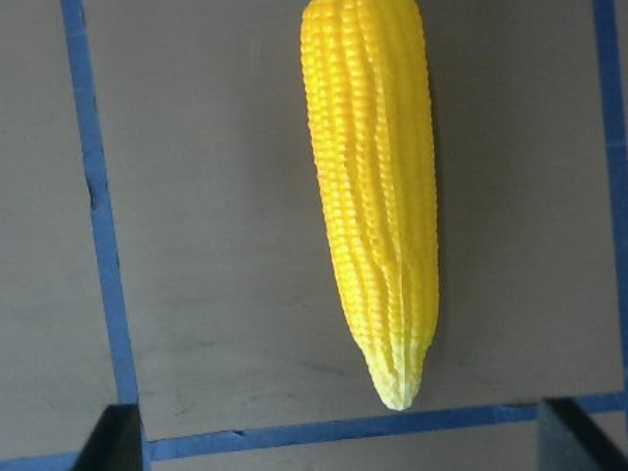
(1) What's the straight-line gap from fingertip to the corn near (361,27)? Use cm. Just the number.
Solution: 15.5
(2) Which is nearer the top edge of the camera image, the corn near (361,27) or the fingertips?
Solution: the corn near (361,27)
